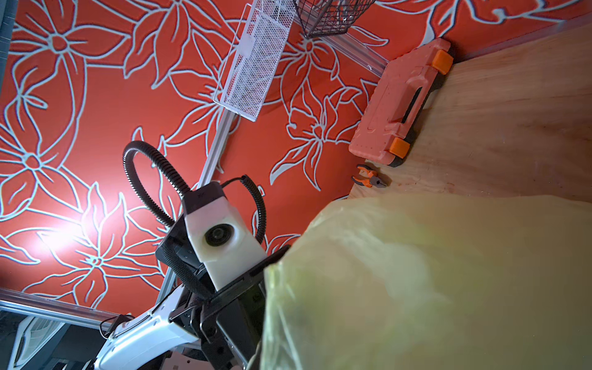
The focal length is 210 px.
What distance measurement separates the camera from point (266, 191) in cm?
67.8

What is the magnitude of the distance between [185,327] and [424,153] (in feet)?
1.703

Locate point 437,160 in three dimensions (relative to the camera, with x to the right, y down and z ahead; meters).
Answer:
(0.290, -0.036, 0.405)

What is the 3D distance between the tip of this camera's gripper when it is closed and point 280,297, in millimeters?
37

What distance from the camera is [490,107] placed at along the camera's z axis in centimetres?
34.9

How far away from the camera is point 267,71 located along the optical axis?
452 millimetres

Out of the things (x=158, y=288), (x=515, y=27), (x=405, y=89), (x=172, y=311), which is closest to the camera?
(x=172, y=311)

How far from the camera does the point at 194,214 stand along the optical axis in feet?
0.544

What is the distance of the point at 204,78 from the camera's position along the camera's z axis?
0.575 m

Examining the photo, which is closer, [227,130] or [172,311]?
[172,311]

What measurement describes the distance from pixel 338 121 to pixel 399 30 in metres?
0.258

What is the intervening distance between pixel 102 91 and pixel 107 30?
0.137m

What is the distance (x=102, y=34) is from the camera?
512 mm

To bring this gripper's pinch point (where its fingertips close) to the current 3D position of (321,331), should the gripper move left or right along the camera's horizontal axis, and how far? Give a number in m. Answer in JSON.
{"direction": "right", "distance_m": 0.018}

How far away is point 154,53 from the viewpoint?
0.542m

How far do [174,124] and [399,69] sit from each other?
62.6 cm

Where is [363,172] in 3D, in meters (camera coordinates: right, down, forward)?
(0.223, -0.023, 0.620)

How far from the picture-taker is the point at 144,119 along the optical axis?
0.571 metres

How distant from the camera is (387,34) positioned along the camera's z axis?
517 millimetres

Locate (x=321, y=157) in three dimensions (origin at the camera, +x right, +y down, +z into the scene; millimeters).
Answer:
(104, -72, 685)

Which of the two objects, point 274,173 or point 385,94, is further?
point 274,173

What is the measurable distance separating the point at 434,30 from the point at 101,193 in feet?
3.005

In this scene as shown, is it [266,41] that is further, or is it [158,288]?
[158,288]

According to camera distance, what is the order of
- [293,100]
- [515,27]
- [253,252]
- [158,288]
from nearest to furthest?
1. [253,252]
2. [515,27]
3. [293,100]
4. [158,288]

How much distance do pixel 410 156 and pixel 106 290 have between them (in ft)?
3.123

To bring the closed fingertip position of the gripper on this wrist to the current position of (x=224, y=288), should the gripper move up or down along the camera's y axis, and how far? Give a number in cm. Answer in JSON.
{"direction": "down", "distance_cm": 3.0}

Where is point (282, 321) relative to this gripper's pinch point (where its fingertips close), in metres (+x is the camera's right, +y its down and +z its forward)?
(-0.004, 0.021, 0.017)
